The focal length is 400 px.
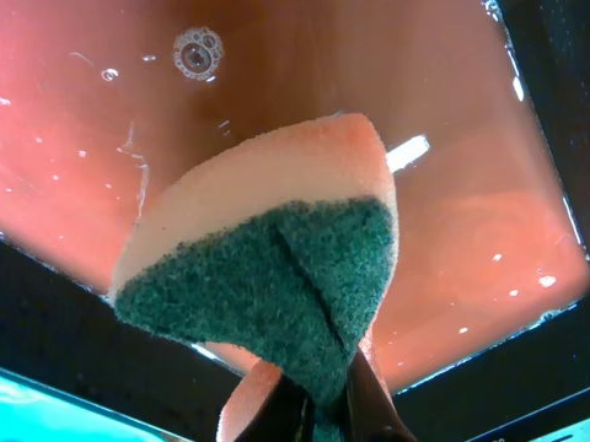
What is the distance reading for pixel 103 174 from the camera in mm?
133

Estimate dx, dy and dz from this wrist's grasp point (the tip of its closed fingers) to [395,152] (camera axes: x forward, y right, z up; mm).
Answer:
(41, 28, 58)

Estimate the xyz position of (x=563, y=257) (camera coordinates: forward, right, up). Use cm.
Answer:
(17.3, 12.3, -1.7)

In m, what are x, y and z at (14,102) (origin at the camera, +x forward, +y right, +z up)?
(0.117, -0.079, 0.033)

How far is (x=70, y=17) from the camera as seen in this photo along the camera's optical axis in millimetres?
106

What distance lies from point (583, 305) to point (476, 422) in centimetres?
8.2

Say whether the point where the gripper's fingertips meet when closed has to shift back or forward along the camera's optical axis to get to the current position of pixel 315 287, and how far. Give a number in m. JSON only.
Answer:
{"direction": "back", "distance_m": 0.022}

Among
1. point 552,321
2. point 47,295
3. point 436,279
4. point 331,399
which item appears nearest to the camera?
point 331,399

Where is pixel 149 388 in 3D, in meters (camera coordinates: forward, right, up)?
(0.162, -0.057, -0.066)

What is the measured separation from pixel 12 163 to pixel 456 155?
0.144m

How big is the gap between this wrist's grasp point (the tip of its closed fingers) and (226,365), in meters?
0.118

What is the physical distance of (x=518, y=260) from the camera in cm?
17.2

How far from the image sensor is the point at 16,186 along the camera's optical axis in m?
0.133

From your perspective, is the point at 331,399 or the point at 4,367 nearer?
the point at 331,399

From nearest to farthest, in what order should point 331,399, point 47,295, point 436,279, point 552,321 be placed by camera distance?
point 331,399
point 47,295
point 436,279
point 552,321

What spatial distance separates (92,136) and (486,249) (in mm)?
155

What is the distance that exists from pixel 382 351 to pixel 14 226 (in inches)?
6.62

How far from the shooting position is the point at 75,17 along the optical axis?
10.6cm

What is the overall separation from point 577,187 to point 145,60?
0.151 m

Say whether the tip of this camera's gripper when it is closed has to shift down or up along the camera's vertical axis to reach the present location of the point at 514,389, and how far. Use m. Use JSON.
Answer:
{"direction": "down", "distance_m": 0.052}

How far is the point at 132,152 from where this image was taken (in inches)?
5.10

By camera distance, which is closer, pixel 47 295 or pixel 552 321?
pixel 47 295

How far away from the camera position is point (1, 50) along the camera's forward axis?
0.359 ft

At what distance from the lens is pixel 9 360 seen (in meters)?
0.129

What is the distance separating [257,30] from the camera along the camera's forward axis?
0.110 metres

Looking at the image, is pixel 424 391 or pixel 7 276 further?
pixel 424 391

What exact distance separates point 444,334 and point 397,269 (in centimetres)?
5.9
